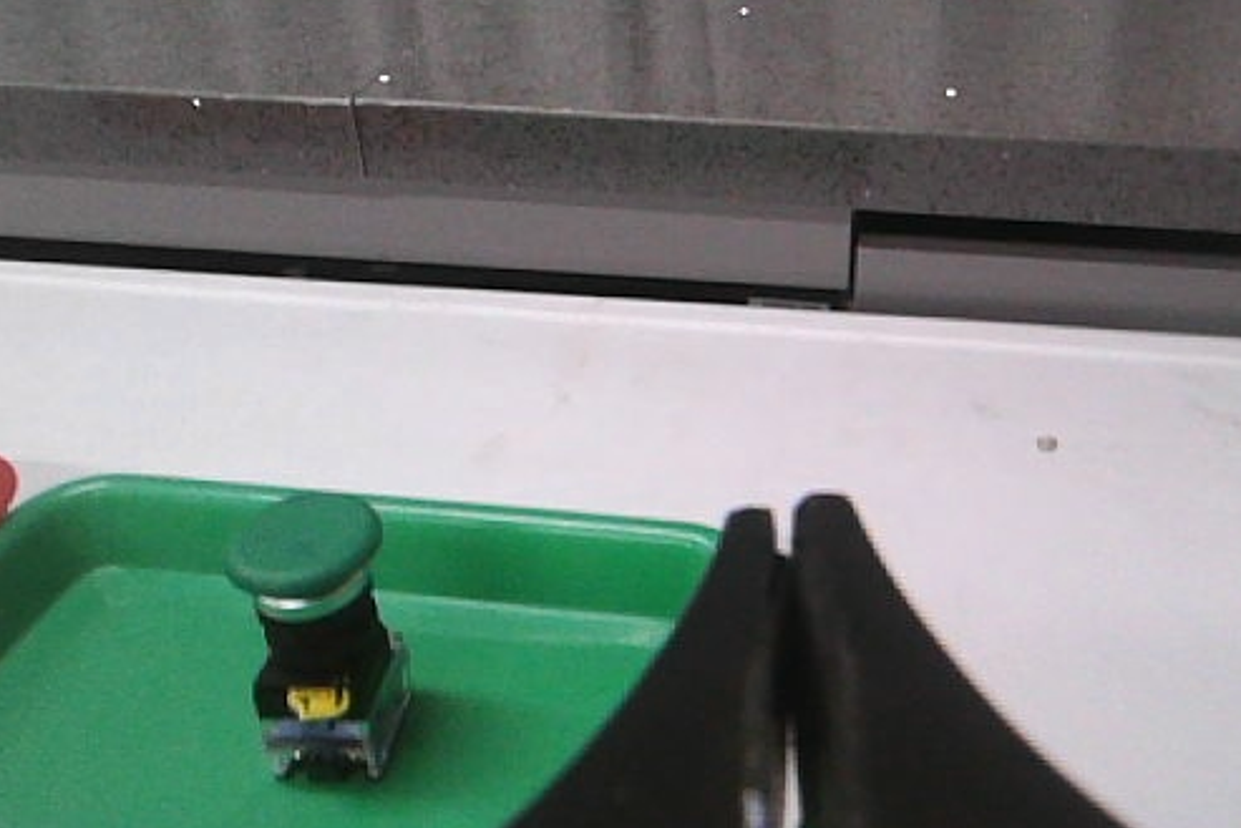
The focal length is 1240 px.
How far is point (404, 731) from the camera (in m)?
0.36
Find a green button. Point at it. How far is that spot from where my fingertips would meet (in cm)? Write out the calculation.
Where the fingertips would meet: at (809, 597), depth ≈ 11.7 cm
Green button: at (313, 539), depth ≈ 32.2 cm
Forward = object depth - fingertip depth = 32.2 - 11.7 = 20.5 cm
Right of the fingertips ≈ -12.3 cm
Down from the fingertips ≈ 4.1 cm
Total distance = √(forward² + right² + down²) = √(20.5² + (-12.3)² + 4.1²) = 24.3 cm
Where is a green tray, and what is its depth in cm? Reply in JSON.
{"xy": [122, 763], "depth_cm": 35.3}
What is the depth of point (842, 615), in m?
0.09
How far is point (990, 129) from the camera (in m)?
0.53
